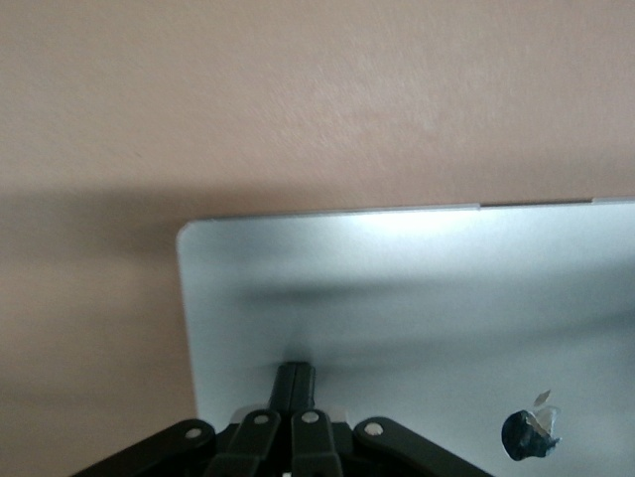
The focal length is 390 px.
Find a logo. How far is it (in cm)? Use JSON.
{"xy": [530, 434], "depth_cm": 19.1}
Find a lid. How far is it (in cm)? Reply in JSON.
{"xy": [417, 288], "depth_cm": 16.7}
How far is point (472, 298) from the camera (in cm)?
17.1
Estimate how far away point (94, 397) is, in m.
0.166
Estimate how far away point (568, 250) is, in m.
0.172
